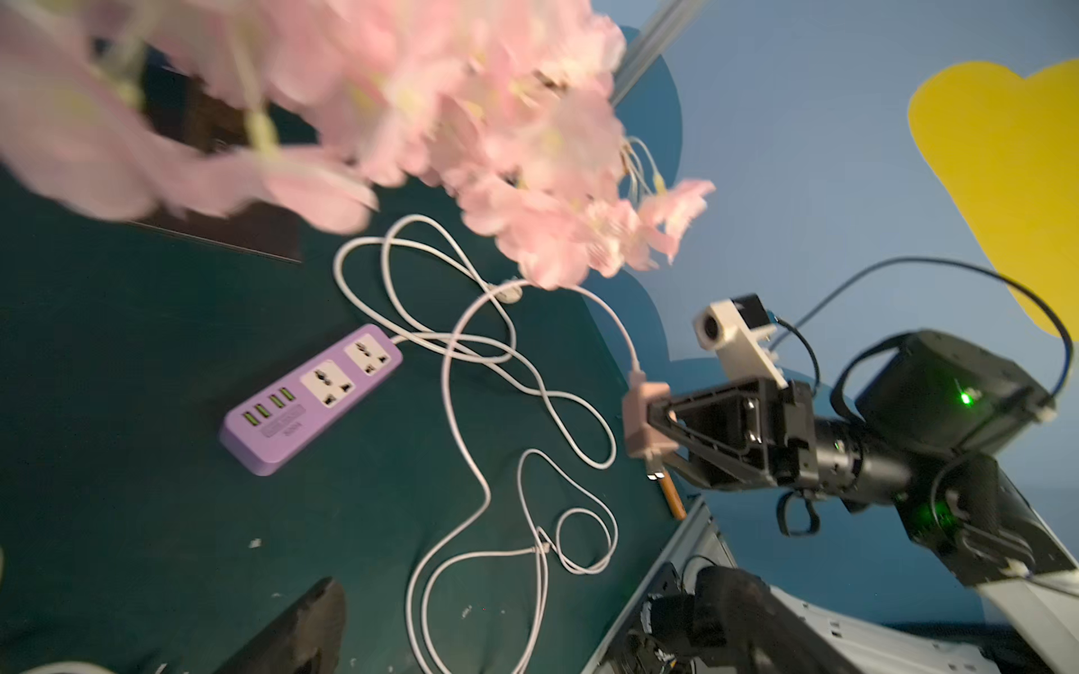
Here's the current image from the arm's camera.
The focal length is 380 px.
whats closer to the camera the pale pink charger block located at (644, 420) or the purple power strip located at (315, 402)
pale pink charger block
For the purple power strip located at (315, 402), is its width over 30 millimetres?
Yes.
